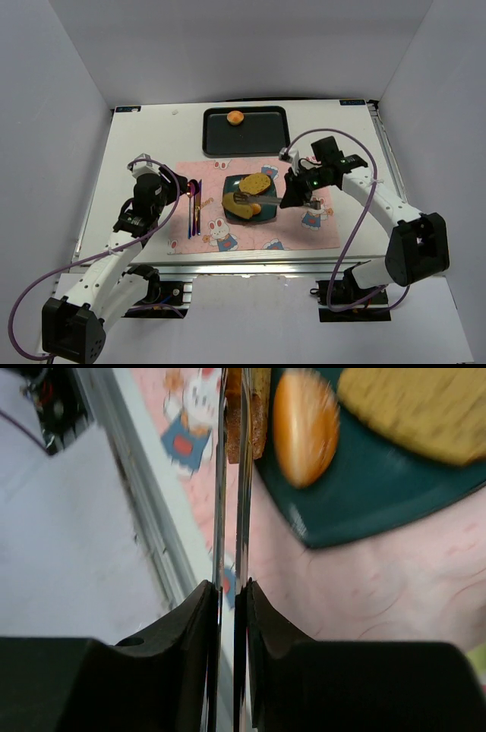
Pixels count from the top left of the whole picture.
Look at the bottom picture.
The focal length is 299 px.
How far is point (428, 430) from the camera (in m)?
0.188
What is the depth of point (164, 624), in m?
0.090
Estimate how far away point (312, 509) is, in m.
0.243
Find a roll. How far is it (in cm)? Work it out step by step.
Position in the image: (305, 430)
Edges: (272, 428), (339, 428)
Apparent span = 339 - 272 = 67 px
Physical span ≈ 4.8 cm
Distance = focal length × physical span / apparent span = 299 × 4.8 / 67 = 21.4 cm
